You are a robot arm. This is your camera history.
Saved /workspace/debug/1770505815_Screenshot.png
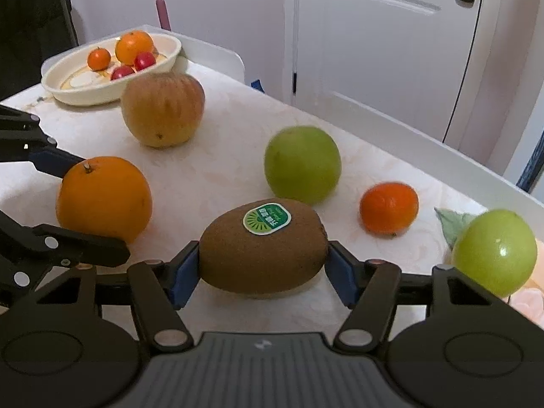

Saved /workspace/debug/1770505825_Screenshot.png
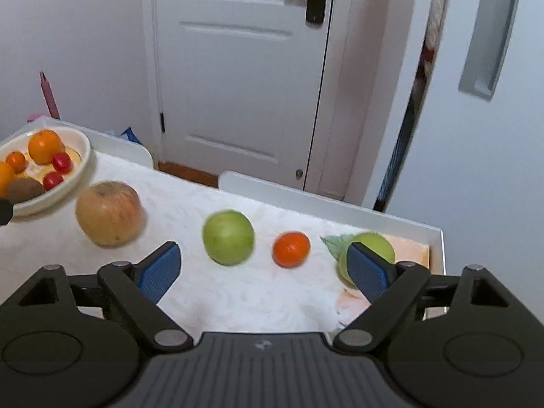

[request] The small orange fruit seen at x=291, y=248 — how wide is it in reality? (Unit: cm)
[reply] 3.9 cm
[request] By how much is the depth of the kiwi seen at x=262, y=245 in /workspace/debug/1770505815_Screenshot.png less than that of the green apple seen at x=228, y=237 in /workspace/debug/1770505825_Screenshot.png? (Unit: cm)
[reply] 17.6 cm
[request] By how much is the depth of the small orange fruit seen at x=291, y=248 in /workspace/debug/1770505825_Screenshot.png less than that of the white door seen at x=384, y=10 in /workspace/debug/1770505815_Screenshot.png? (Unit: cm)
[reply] 66.2 cm
